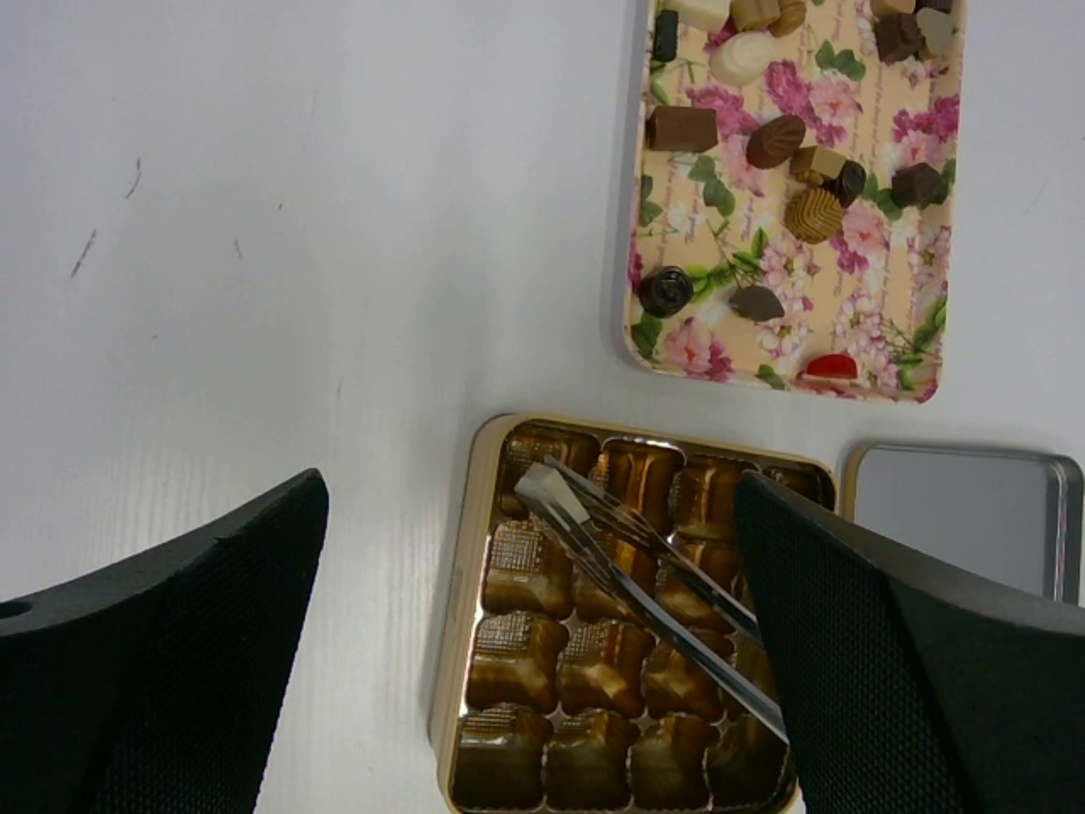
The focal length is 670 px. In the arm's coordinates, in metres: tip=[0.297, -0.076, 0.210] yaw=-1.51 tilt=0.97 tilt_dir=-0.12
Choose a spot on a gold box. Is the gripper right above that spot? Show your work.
Gold box: pixel (467, 594)
Going straight down, the gripper lands at: (432, 471)
Offset right in the image ≈ 0.012 m
Offset up in the image ≈ -0.054 m
Image right, in the arm's axes = (cos(yaw), sin(yaw)) = (cos(-1.51), sin(-1.51)) = (0.061, -0.998)
Image up, in the arm's axes = (-sin(yaw), cos(yaw)) = (0.998, 0.061)
Move = offset right · image right + offset up · image up = 0.012 · (0.061, -0.998) + (-0.054) · (0.998, 0.061) = (-0.053, -0.015) m
New position = tip + move = (0.297, -0.076) + (-0.053, -0.015) = (0.244, -0.091) m
Distance to move = √((-0.053)² + (-0.015)²) = 0.055 m
Lined up (within 0.02 m)? 0.055 ≥ 0.02, so no
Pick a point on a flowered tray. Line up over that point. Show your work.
Flowered tray: pixel (797, 306)
Going straight down, the gripper lands at: (432, 471)
Offset right in the image ≈ 0.211 m
Offset up in the image ≈ 0.096 m
Image right, in the arm's axes = (cos(yaw), sin(yaw)) = (cos(-1.51), sin(-1.51)) = (0.061, -0.998)
Image up, in the arm's axes = (-sin(yaw), cos(yaw)) = (0.998, 0.061)
Move = offset right · image right + offset up · image up = 0.211 · (0.061, -0.998) + 0.096 · (0.998, 0.061) = (0.109, -0.205) m
New position = tip + move = (0.297, -0.076) + (0.109, -0.205) = (0.406, -0.281) m
Distance to move = √(0.109² + (-0.205)²) = 0.232 m
Already lined up (within 0.02 m)? 0.232 ≥ 0.02, so no
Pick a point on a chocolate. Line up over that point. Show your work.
Chocolate: pixel (777, 139)
Going straight down, the gripper lands at: (432, 471)
Offset right in the image ≈ 0.187 m
Offset up in the image ≈ 0.185 m
Image right, in the arm's axes = (cos(yaw), sin(yaw)) = (cos(-1.51), sin(-1.51)) = (0.061, -0.998)
Image up, in the arm's axes = (-sin(yaw), cos(yaw)) = (0.998, 0.061)
Move = offset right · image right + offset up · image up = 0.187 · (0.061, -0.998) + 0.185 · (0.998, 0.061) = (0.196, -0.175) m
New position = tip + move = (0.297, -0.076) + (0.196, -0.175) = (0.493, -0.251) m
Distance to move = √(0.196² + (-0.175)²) = 0.263 m
Already lined up (within 0.02 m)? 0.263 ≥ 0.02, so no
